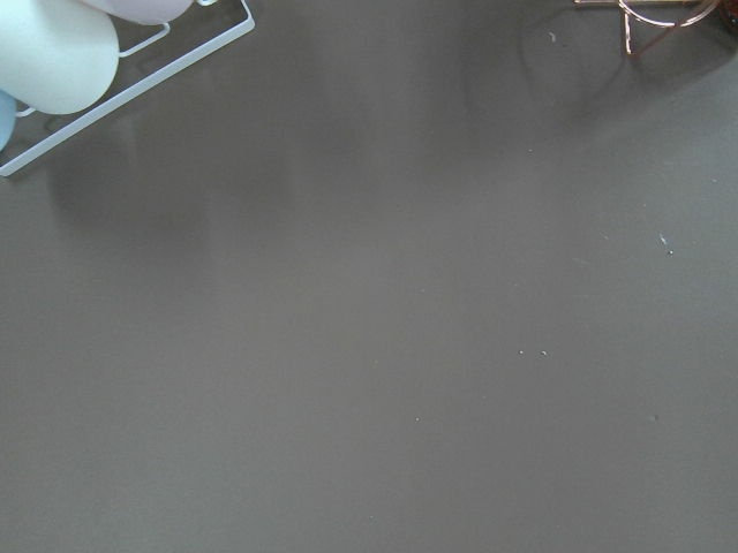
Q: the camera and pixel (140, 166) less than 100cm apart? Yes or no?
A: Yes
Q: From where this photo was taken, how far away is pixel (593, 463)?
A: 41.3cm
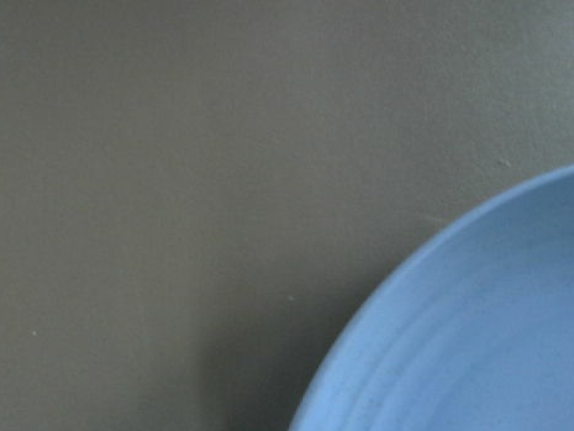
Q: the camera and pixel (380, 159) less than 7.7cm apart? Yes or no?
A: No
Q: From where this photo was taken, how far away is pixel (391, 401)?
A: 16.6cm
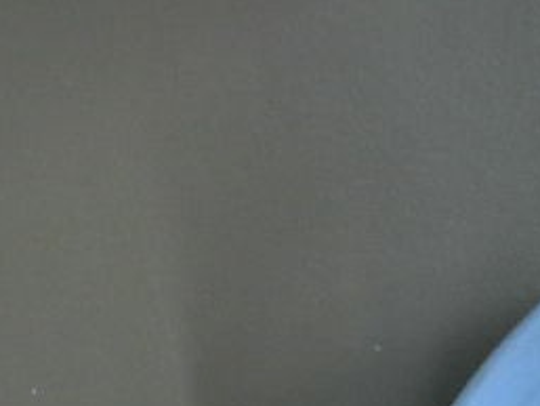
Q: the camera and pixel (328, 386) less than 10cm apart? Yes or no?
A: No
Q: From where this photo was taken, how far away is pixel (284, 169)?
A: 20.5cm
